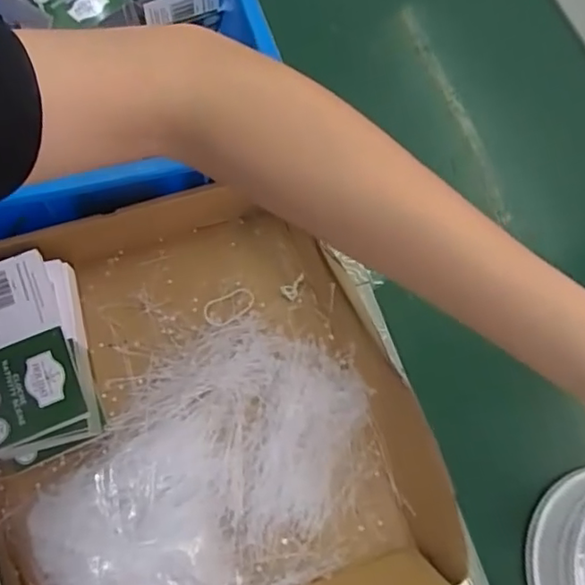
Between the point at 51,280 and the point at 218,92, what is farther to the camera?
the point at 51,280

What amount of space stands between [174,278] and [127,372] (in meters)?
0.085

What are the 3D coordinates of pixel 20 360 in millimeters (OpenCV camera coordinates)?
(-184, 46, 361)

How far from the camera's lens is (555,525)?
43.1 centimetres

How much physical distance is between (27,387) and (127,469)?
8.8 centimetres

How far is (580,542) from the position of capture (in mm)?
417

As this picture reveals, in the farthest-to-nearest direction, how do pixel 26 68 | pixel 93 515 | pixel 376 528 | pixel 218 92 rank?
1. pixel 376 528
2. pixel 93 515
3. pixel 218 92
4. pixel 26 68

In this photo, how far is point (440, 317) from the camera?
0.806m

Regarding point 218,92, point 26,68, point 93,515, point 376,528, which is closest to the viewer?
point 26,68

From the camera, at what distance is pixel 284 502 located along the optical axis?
40.2 cm

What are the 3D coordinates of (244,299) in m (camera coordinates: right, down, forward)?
(-0.041, 0.005, 0.455)

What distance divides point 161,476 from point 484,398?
52.7 cm

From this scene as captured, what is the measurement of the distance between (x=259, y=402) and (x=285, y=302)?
8.6 cm

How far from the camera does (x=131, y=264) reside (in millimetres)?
456

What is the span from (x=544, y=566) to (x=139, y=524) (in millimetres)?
274

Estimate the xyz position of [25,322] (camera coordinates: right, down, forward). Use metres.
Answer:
(-0.186, 0.021, 0.371)

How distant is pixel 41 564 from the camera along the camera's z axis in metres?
0.356

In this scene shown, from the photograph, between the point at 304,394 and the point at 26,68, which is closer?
the point at 26,68

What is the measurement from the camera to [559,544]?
1.383 ft

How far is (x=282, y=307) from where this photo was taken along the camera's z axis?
1.498 ft

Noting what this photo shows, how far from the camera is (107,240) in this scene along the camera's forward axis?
42.6cm

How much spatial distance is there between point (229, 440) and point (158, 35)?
0.274 meters
